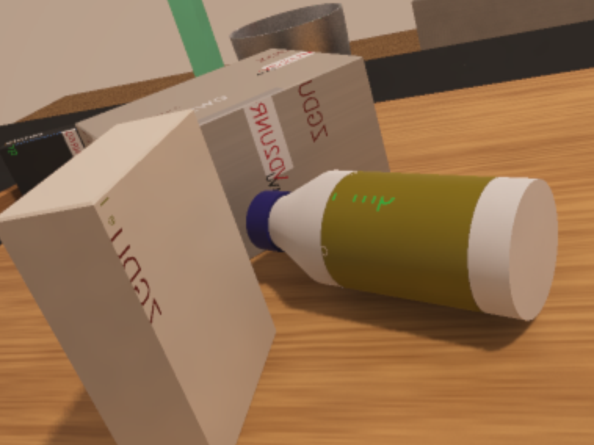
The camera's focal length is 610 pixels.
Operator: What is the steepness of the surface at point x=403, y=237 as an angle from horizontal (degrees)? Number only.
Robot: 57
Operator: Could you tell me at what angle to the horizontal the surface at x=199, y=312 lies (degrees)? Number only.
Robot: 90
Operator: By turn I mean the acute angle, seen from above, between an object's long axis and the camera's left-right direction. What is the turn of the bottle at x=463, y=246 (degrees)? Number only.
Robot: 38
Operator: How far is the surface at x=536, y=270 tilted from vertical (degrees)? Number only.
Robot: 0
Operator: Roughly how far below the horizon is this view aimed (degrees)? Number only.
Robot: 26
